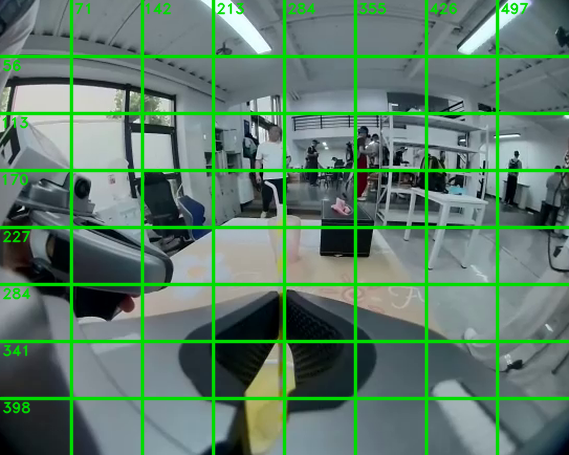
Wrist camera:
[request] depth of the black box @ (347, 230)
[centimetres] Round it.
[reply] 36
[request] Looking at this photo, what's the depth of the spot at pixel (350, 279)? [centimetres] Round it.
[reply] 30
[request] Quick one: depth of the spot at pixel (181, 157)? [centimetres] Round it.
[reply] 247
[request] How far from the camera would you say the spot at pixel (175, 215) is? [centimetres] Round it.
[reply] 198
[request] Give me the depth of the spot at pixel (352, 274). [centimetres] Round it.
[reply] 32
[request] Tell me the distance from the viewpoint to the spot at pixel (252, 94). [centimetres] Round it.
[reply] 280
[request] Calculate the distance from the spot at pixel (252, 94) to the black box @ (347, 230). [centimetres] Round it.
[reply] 390
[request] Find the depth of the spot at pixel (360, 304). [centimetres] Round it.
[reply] 24
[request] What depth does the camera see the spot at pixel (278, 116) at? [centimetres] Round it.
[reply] 474
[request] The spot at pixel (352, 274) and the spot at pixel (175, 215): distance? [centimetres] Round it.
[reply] 237
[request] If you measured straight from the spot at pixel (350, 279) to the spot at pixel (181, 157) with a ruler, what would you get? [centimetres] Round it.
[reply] 327
